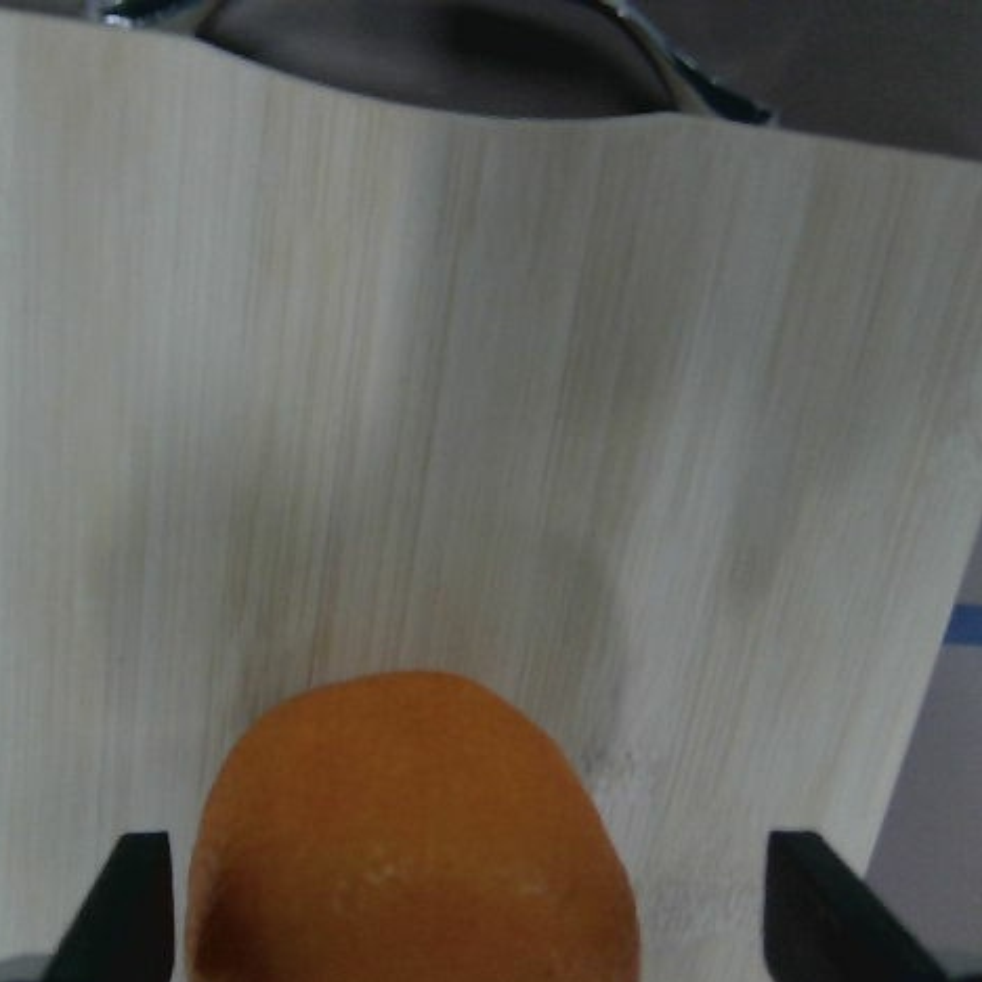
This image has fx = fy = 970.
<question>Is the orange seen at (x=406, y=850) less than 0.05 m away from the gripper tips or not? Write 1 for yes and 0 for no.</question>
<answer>1</answer>
